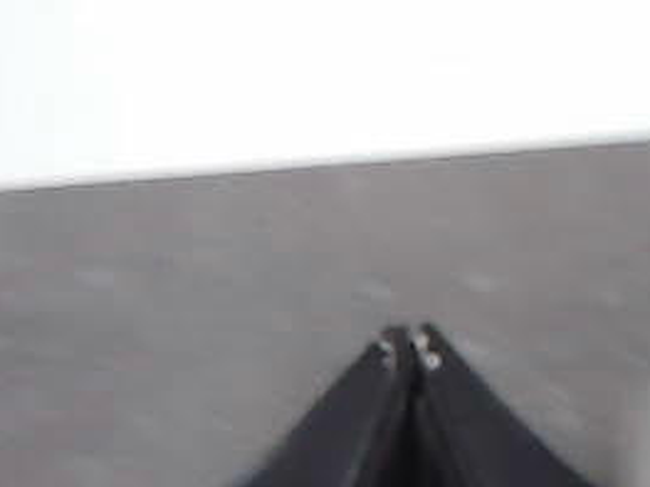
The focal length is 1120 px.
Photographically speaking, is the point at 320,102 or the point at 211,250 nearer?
the point at 211,250

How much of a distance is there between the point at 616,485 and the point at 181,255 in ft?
1.125

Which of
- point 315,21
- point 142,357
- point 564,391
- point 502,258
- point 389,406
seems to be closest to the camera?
point 389,406

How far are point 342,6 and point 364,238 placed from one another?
0.588ft

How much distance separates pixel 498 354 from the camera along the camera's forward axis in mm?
639

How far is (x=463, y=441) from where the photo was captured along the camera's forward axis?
101 millimetres

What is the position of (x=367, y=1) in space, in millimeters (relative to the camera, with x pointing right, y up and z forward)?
(30, 179, 815)

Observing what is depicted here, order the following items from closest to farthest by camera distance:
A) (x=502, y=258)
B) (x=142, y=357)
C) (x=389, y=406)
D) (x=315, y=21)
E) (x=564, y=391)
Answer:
(x=389, y=406) → (x=564, y=391) → (x=142, y=357) → (x=502, y=258) → (x=315, y=21)

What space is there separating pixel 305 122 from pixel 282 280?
0.174 metres

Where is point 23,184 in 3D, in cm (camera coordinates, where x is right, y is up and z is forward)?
(-22.8, 4.6, 87.5)

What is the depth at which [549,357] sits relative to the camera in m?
0.632

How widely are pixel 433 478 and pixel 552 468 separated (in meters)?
0.011

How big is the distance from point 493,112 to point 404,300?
231 mm

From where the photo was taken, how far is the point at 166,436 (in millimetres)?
604

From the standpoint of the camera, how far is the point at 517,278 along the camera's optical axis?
2.325 ft

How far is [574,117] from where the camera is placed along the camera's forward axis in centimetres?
86.9

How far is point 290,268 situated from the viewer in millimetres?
742

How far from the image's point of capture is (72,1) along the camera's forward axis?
0.805 metres

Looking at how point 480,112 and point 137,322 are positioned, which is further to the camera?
point 480,112

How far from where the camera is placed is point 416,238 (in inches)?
29.96

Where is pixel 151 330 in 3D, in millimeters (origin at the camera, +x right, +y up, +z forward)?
(-103, -51, 693)

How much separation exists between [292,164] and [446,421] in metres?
0.777
